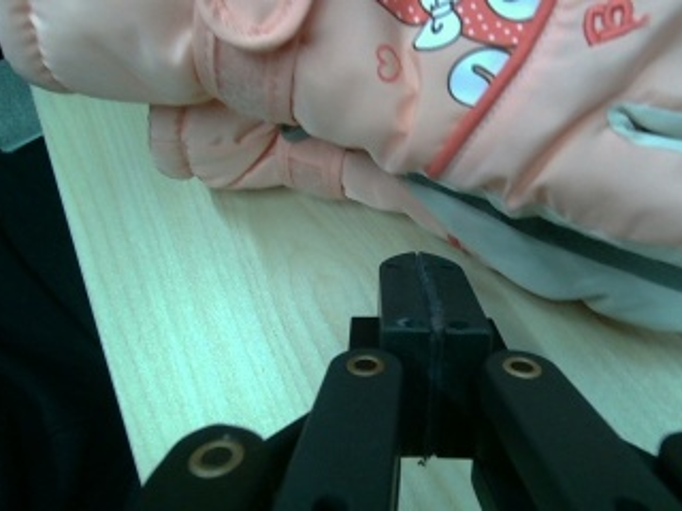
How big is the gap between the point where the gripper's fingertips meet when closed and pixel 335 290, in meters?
0.035

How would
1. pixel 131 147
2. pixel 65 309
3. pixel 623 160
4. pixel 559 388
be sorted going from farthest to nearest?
pixel 65 309 > pixel 131 147 > pixel 623 160 > pixel 559 388

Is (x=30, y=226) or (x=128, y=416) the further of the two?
(x=30, y=226)

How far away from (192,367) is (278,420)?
0.032 metres

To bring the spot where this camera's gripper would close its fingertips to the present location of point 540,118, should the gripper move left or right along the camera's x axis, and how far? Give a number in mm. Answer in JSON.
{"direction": "right", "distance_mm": 25}

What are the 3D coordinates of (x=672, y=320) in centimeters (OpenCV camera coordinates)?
(8.3, 1.6, 11.0)

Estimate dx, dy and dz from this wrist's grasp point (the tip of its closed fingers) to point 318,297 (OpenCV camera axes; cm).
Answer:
(-2.3, 0.6, 3.1)

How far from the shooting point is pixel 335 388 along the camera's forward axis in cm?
6.5

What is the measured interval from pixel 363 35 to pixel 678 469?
96mm

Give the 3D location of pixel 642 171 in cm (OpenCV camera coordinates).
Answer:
(6.1, -1.7, 9.0)

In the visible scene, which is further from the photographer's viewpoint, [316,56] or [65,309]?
[65,309]

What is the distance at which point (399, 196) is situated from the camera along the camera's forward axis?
0.140 meters

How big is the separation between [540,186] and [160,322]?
119 millimetres

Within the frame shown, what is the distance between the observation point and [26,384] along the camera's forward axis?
22.3cm

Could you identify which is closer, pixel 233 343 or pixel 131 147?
pixel 233 343

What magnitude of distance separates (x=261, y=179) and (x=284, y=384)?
6.7cm

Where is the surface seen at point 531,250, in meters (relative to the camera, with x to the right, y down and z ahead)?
(0.052, -0.001, 0.124)

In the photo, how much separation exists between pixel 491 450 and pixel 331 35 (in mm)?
90

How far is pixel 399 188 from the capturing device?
5.46 inches

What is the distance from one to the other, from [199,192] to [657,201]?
140 mm

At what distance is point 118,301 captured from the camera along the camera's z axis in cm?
15.7

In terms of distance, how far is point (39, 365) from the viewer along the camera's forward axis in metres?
0.228

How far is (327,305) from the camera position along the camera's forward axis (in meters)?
0.140

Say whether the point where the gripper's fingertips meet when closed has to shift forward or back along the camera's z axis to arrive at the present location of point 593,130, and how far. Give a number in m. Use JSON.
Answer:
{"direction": "back", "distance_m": 0.019}

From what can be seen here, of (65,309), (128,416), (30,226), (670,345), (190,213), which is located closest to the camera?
(670,345)

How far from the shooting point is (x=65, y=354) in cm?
23.0

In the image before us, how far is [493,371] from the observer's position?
67 millimetres
